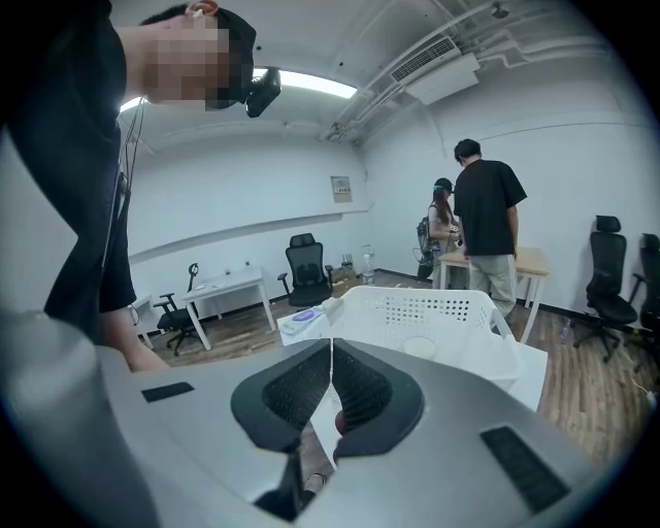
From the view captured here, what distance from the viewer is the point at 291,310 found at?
2433mm

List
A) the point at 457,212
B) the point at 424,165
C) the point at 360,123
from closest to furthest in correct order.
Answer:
the point at 457,212 → the point at 424,165 → the point at 360,123

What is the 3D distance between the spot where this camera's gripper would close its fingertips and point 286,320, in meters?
0.689

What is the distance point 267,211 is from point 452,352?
9.110ft

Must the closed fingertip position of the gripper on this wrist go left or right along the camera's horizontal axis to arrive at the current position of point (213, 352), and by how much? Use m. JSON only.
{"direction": "left", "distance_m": 1.486}

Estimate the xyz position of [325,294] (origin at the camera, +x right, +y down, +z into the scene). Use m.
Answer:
(-0.069, 0.386, 1.858)

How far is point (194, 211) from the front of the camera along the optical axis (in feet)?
6.330

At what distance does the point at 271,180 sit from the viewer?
7.893 feet

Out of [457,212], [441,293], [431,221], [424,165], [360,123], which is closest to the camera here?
[441,293]

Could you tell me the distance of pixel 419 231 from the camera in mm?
1758

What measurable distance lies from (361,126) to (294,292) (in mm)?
3277

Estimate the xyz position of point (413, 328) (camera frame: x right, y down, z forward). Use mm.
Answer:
(231, 186, 393)

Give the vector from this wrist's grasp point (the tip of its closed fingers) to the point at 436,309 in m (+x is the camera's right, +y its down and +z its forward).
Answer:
(0.280, 0.070, 0.244)

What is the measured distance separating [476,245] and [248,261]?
2.934 meters

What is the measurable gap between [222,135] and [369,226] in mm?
3391

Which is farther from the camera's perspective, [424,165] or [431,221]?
[424,165]

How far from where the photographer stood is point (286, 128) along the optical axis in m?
2.001

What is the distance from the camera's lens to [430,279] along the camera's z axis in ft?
8.138

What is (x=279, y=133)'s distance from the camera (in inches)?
90.21

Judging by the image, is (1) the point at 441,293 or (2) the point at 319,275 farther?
(2) the point at 319,275

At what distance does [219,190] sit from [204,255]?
1071 millimetres

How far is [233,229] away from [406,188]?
3039mm

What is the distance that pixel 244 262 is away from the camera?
2457 millimetres

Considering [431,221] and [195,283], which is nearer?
[431,221]

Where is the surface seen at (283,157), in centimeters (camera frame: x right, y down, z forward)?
(-85.1, -186.8, 241.1)

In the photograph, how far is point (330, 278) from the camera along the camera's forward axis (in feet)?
6.349

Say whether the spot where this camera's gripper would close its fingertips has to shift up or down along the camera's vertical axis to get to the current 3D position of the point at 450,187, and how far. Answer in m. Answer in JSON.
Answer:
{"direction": "up", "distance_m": 0.868}
